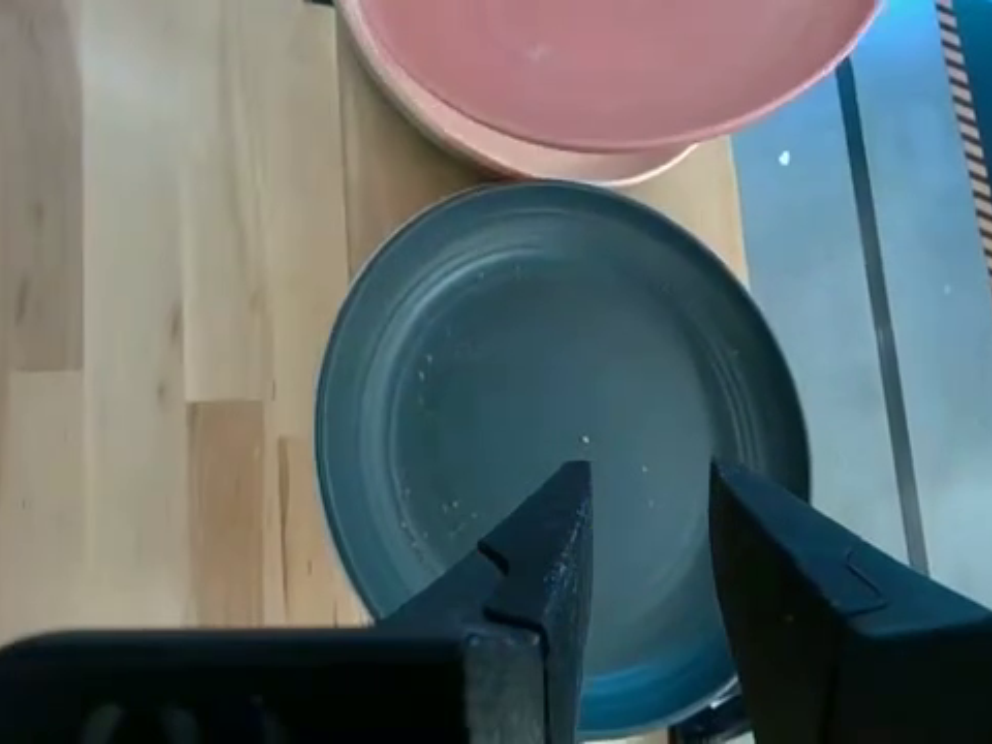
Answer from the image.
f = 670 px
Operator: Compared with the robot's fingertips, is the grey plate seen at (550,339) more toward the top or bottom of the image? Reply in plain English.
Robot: The grey plate seen at (550,339) is closer to the top edge than the robot's fingertips.
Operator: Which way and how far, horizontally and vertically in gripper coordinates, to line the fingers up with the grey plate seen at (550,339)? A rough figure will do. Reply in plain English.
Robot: The alignment correction needed for the grey plate seen at (550,339) in the end effector's frame is 0.03 meters left and 0.02 meters down.
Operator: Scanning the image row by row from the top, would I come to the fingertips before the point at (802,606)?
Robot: Yes.
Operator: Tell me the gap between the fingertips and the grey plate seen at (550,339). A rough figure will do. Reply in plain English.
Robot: The grey plate seen at (550,339) is located 0.15 meters from the end effector's fingertips.
